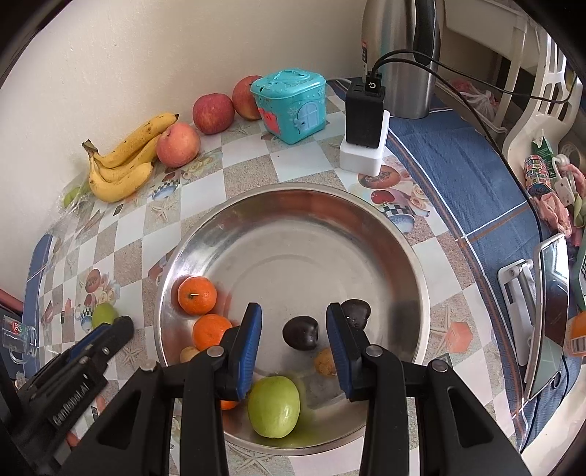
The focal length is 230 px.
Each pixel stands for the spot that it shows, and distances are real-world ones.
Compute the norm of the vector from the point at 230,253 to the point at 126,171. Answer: 11.6 inches.
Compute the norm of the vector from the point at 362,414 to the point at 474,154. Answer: 14.5 inches.
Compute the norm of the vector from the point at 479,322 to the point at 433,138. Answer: 10.3 inches.
